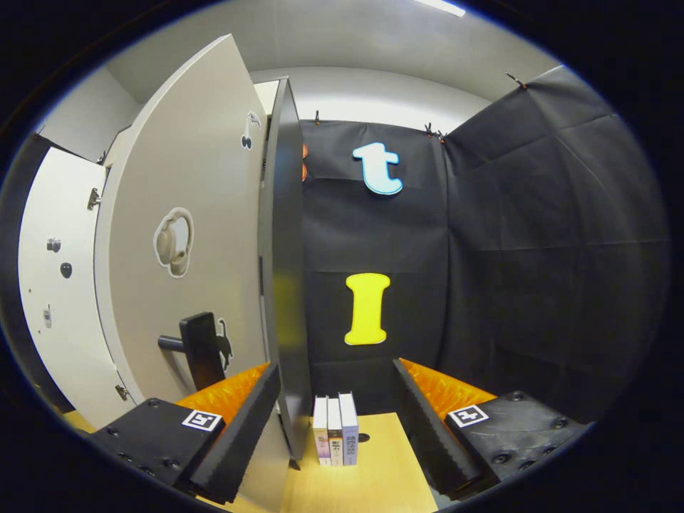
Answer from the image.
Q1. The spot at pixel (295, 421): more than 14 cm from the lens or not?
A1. Yes.

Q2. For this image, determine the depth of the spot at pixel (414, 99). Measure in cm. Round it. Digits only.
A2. 102

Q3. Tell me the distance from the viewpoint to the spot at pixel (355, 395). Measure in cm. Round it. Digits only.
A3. 72

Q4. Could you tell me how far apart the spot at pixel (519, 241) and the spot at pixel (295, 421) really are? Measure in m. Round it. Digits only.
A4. 0.78

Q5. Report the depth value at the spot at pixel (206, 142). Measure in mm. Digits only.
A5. 156

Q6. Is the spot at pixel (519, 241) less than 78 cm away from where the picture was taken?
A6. Yes.

